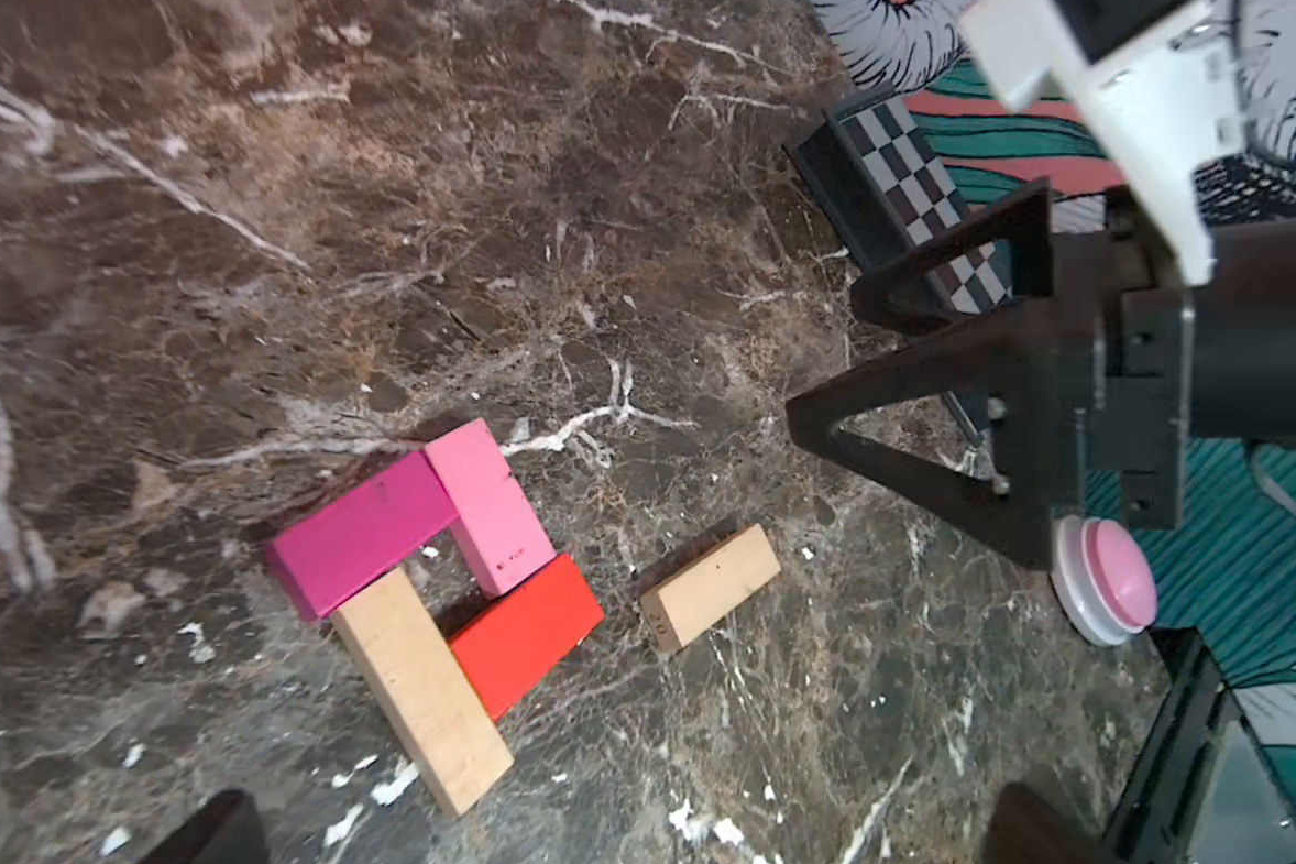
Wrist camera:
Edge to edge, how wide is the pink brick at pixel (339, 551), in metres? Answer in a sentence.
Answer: In reality, the pink brick at pixel (339, 551) is 0.028 m wide.
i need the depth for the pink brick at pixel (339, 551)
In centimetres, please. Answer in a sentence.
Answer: From where the picture was taken, the pink brick at pixel (339, 551) is about 24.8 cm away.
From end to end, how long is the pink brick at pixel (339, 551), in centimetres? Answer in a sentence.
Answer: Measured along its longest side, the pink brick at pixel (339, 551) is about 6.1 cm.
